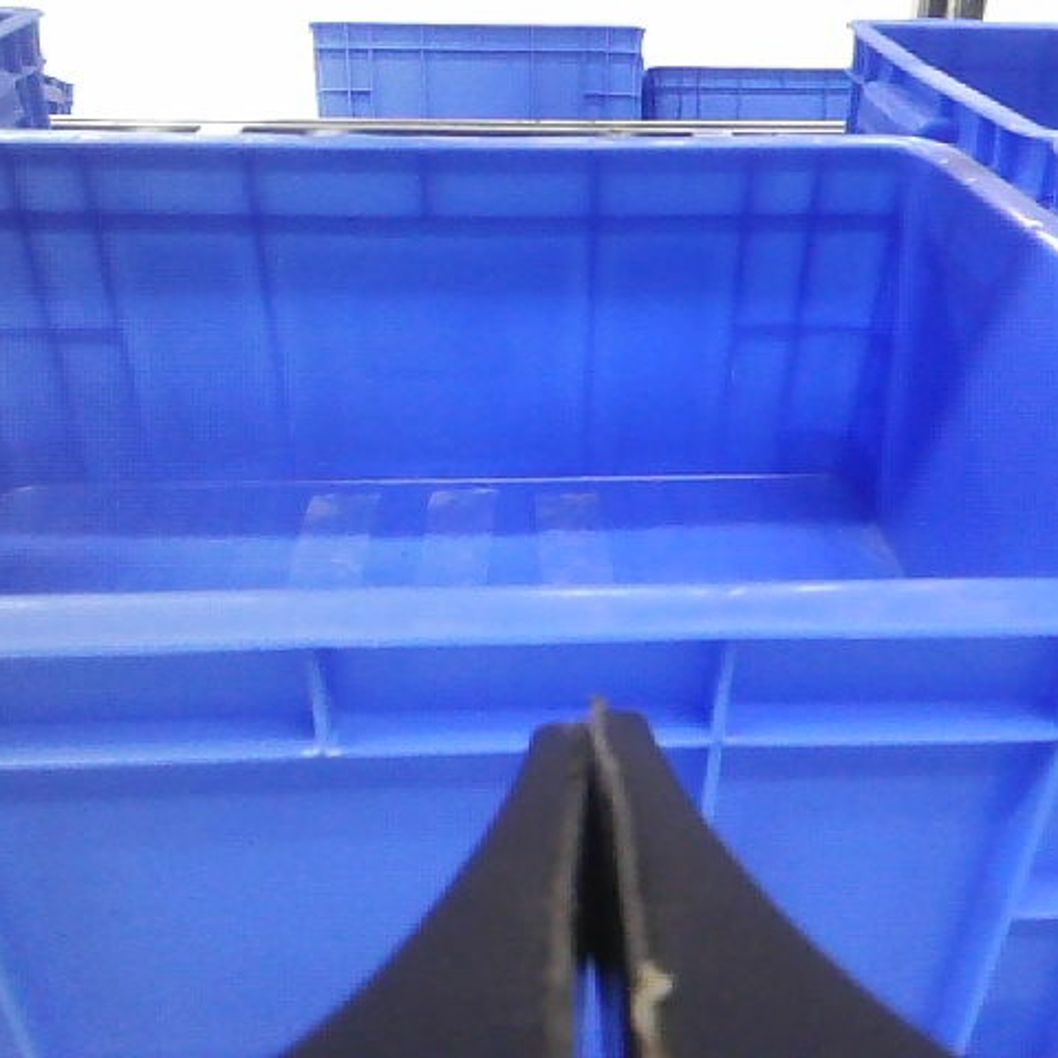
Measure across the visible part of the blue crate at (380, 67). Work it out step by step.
Real span ≈ 42.1 cm
Edges: (315, 69), (639, 74)
Apparent span = sqrt((639 - 315)^2 + (74 - 69)^2) = 324 px
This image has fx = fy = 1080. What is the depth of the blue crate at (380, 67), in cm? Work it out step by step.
Depth = focal length * real span / apparent span = 1080 * 42.1 / 324 = 140.3 cm
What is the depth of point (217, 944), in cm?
22.0
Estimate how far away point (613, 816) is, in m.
0.091
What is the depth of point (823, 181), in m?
0.453
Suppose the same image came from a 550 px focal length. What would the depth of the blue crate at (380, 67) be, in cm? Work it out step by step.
Depth = focal length * real span / apparent span = 550 * 42.1 / 324 = 71.5 cm
